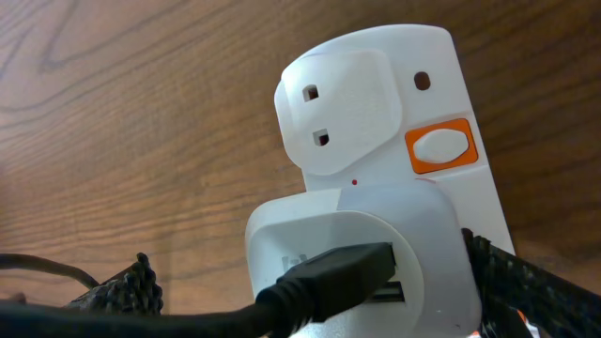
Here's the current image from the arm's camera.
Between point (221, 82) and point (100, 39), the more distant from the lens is point (100, 39).
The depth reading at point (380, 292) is 7.9 cm.
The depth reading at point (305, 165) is 12.1 cm.
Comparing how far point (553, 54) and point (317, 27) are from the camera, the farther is point (317, 27).
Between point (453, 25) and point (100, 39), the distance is 23.9 cm.
